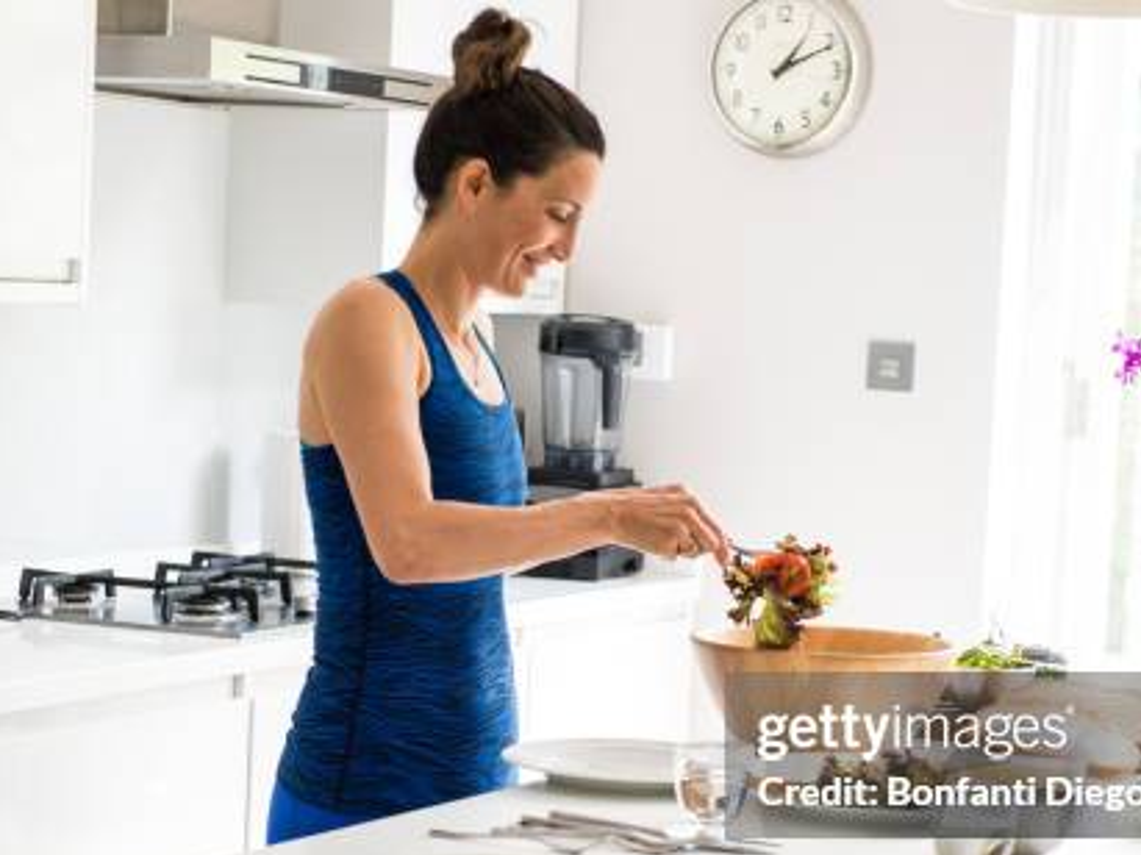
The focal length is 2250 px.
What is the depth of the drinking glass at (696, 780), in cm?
209.8
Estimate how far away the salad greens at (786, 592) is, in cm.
226.8
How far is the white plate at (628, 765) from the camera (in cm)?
240.4
